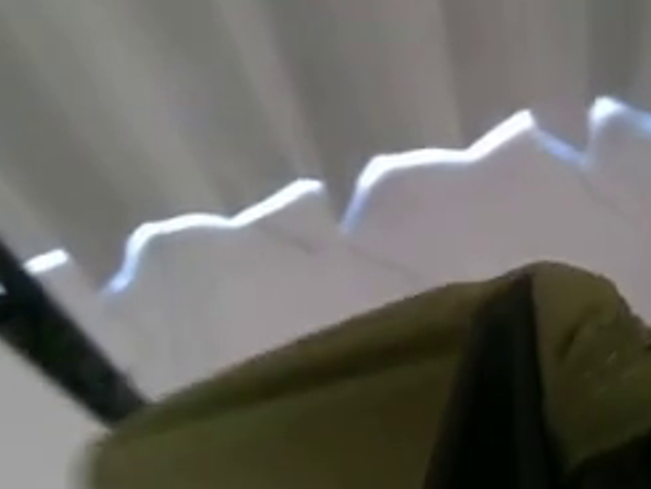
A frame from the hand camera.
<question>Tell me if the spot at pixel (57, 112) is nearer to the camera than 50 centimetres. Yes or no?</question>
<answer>No</answer>
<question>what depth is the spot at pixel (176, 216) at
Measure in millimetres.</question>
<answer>Roughly 1544 millimetres from the viewpoint.</answer>
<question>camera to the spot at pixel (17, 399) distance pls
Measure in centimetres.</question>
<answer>It's 142.6 centimetres away.</answer>
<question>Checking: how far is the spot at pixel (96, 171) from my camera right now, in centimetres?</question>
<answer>Around 143.2 centimetres.</answer>
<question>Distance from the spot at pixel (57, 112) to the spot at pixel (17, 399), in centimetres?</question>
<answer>Somewhere around 45.5 centimetres.</answer>
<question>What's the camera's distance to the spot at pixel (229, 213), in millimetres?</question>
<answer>1538 millimetres from the camera.</answer>
